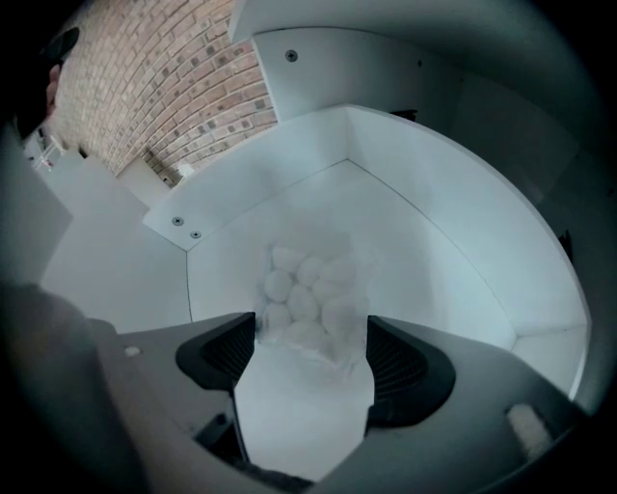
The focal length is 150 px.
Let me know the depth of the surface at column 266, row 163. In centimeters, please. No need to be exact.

15 cm

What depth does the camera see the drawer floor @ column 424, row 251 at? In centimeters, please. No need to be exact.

11 cm

